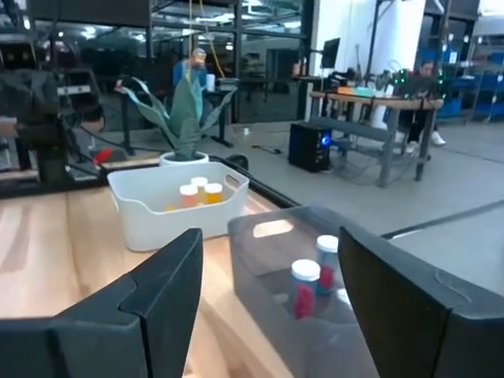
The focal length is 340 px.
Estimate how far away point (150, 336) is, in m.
0.061
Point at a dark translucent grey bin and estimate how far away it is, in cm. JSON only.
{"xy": [318, 342], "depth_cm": 24.3}
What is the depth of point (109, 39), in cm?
382.6
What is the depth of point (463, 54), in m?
5.183
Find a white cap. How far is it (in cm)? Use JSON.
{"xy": [305, 267], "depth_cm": 31.9}
